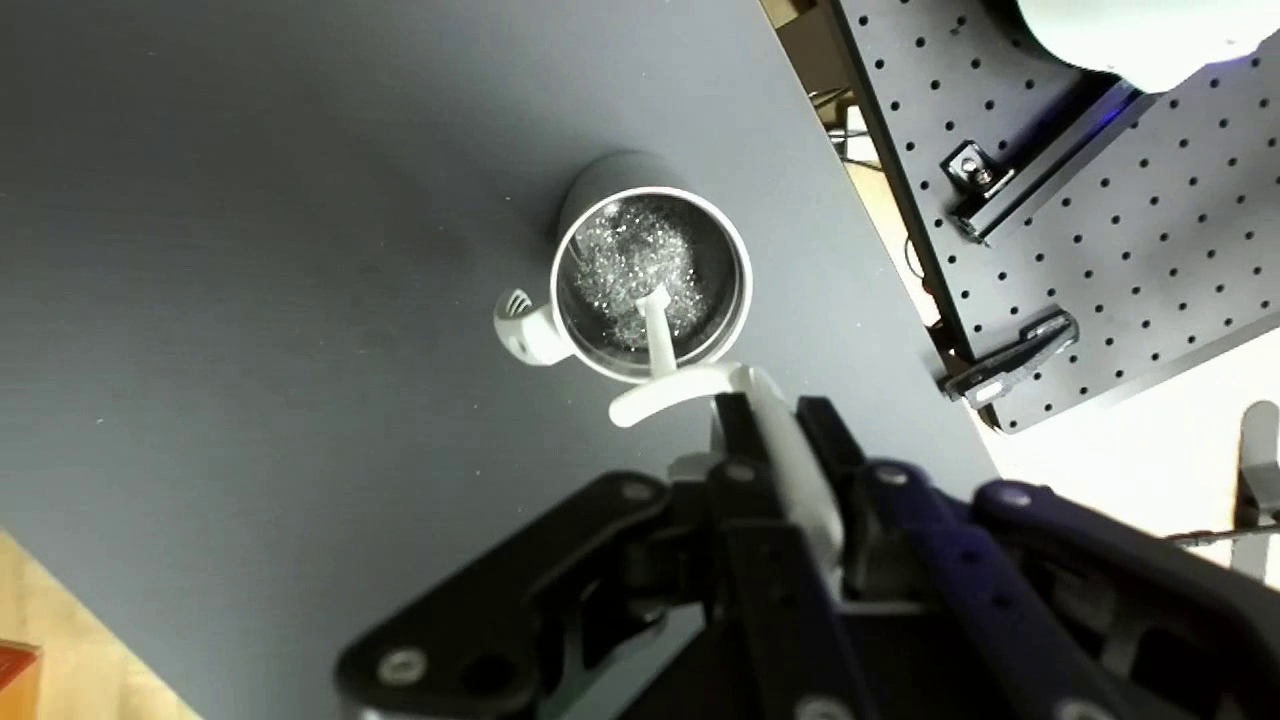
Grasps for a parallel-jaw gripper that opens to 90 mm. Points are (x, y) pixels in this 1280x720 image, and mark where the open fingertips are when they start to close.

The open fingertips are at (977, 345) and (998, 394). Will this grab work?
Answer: Yes

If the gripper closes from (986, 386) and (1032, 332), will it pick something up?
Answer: No

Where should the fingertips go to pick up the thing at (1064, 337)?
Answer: [[1002, 329], [1022, 384]]

